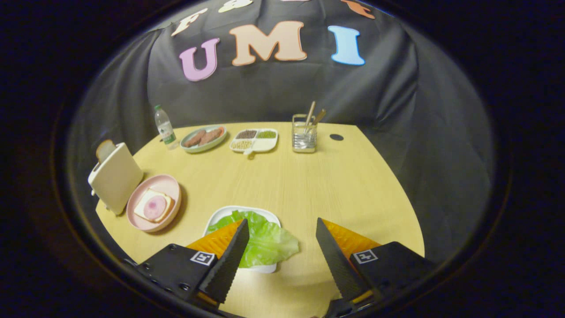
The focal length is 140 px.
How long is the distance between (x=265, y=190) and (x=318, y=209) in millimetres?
128

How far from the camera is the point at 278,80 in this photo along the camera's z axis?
585 millimetres

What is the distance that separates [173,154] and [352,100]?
0.860 metres

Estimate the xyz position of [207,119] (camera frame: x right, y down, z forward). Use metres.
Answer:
(-0.471, -0.308, 0.733)

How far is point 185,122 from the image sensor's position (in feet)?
2.411

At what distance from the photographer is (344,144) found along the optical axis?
1.642 feet

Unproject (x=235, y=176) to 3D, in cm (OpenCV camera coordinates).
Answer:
(-13.4, 3.6, 36.1)

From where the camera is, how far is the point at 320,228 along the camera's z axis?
132 millimetres

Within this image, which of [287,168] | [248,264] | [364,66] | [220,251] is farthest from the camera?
[364,66]

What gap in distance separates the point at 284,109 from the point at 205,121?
1.571 ft

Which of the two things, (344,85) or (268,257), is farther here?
(344,85)

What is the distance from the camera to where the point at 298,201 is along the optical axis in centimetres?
29.6

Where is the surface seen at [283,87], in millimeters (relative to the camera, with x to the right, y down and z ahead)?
(-13, -429, 609)

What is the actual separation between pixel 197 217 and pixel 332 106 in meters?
0.738

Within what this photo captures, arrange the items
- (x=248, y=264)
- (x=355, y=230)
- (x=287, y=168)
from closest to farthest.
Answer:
(x=248, y=264)
(x=355, y=230)
(x=287, y=168)

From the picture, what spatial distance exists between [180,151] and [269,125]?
42.2cm

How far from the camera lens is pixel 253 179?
0.355 m

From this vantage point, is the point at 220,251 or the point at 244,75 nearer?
the point at 220,251

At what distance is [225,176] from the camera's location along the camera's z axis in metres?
0.360

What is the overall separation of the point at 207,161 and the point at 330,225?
1.385 ft

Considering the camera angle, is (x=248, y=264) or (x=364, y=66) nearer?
(x=248, y=264)

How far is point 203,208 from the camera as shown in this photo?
271 mm

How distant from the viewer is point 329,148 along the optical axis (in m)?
0.474
